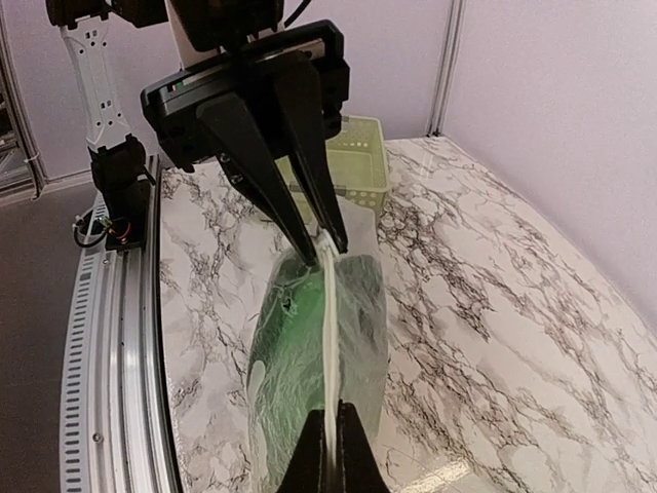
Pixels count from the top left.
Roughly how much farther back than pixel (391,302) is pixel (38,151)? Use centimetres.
Estimated 14.4 centimetres.
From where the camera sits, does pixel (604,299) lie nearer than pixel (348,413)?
No
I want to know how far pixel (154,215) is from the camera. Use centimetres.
Its depth is about 57.0 centimetres.
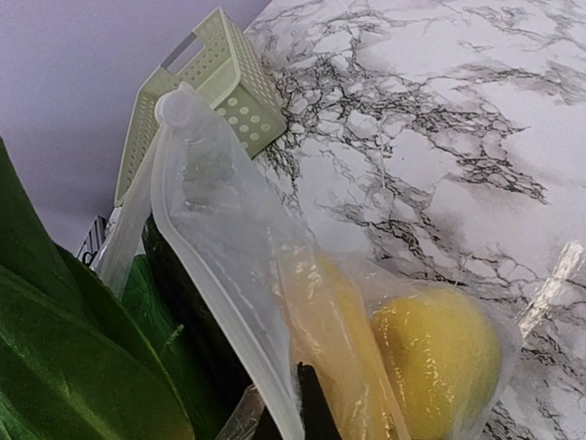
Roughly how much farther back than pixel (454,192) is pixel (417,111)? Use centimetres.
Estimated 4.1 centimetres.
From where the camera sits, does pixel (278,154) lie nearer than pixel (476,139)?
No
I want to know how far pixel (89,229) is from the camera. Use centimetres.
Its depth is about 64.8 centimetres.
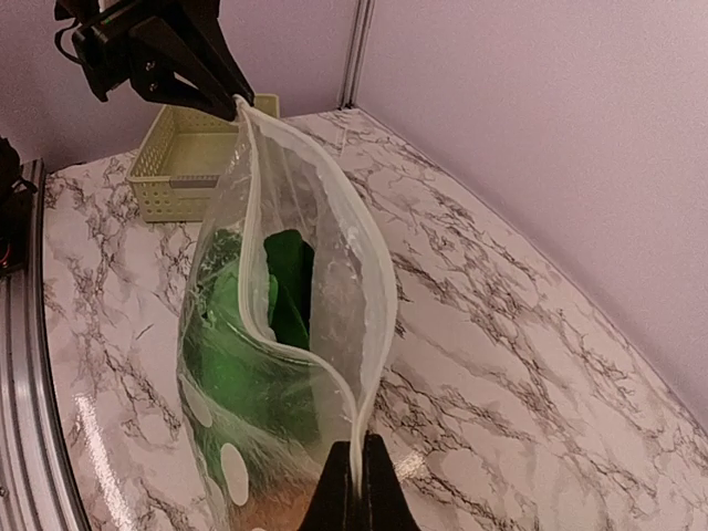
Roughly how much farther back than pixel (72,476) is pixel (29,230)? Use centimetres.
Estimated 19.0 centimetres.
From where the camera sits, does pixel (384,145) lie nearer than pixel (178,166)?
No
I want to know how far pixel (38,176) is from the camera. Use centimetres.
Its depth is about 53.4 centimetres.
